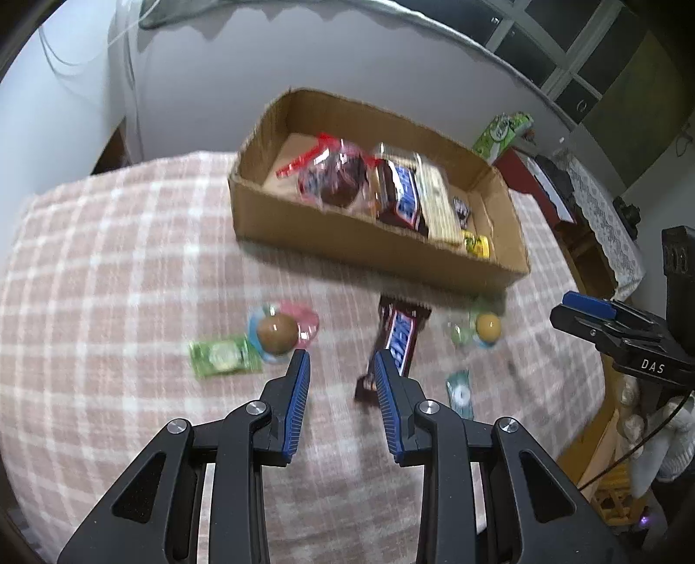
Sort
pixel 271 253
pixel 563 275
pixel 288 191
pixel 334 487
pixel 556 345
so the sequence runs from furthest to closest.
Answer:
1. pixel 563 275
2. pixel 556 345
3. pixel 288 191
4. pixel 271 253
5. pixel 334 487

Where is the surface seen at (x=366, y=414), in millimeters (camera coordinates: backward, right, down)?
(-172, 17, 88)

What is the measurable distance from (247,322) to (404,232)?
0.122 meters

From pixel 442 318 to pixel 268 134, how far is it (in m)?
0.231

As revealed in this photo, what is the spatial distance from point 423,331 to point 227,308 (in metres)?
0.156

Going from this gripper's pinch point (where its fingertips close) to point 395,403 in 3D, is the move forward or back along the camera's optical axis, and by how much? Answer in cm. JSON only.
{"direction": "back", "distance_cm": 5.1}

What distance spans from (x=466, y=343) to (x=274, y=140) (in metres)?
0.269

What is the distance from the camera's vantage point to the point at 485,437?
0.063 metres

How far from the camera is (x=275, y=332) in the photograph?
0.538 ft

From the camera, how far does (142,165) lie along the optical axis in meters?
0.199

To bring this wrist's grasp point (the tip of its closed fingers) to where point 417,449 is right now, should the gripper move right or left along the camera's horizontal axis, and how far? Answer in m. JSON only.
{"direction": "right", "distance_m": 0.021}

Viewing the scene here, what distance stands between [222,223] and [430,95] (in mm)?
728

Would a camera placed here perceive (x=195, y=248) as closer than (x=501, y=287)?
Yes

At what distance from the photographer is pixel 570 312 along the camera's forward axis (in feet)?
0.455

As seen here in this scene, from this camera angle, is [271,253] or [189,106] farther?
[189,106]

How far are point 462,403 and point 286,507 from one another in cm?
15.6

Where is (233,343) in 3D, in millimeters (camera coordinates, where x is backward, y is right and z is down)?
(-167, -74, 37)

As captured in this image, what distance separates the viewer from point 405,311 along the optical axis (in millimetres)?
200

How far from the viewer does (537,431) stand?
0.654 ft

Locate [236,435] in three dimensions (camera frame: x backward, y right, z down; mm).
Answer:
(-61, -29, 40)

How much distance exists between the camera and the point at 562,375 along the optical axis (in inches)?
9.53

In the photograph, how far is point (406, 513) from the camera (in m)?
0.142

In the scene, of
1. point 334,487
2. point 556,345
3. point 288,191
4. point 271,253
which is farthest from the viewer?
point 556,345

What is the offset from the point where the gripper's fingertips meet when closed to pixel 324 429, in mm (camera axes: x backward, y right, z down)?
(-29, -12, 59)

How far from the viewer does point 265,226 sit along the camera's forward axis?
0.594 feet

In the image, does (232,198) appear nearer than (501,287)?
Yes

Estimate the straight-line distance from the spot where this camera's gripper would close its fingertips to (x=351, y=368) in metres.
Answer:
0.060
